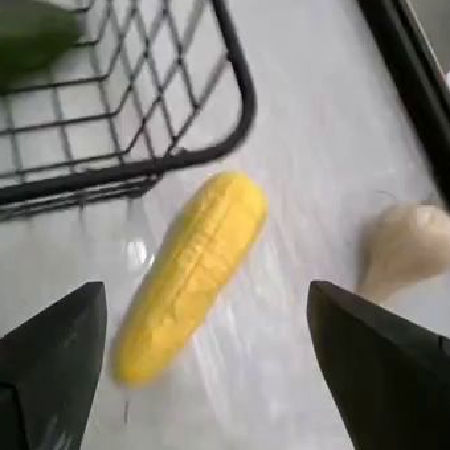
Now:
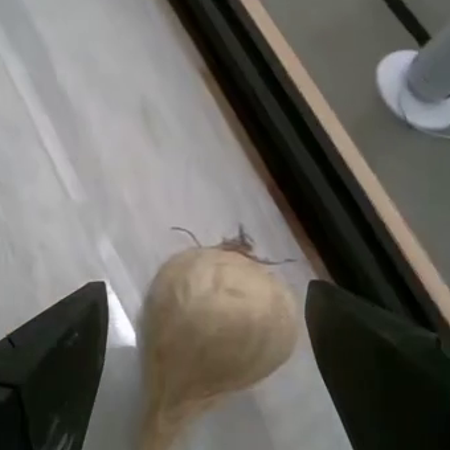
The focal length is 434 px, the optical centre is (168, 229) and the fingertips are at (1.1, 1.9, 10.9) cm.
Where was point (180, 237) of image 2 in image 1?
[383, 198]
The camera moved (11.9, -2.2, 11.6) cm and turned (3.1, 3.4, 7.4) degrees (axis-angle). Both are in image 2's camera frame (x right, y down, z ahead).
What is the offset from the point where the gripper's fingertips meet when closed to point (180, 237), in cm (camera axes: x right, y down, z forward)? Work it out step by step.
Match in image 1: (383, 198)
Lens distortion: small
Corrected for the turn = (383, 198) rotated by (-3.1, -3.4, -7.4) degrees = (347, 197)
Parallax in x = 347 - 180 = 167 px
Pixels from centre = 347 - 168 = 179 px
Depth = (focal length · move right - pixels from centre · move ahead) / parallax = (434 · 11.9 - 179 · 11.6) / 167 = (5164.6 - 2076.4) / 167 = 3088.2 / 167 = 18.5 cm
Right of the camera = (x - centre x) · depth / focal length = (180 - 168) · 18.5 / 434 = 0.5 cm
Down from the camera = (y - centre y) · depth / focal length = (237 - 229) · 18.5 / 434 = 0.3 cm
From the fingertips = (right, down, depth) - fingertips = (0.5, 0.3, 18.5) - (1.1, 1.9, 10.9) = (-0.6, -1.6, 7.6) cm
Would closing now pinch that exact spot? no
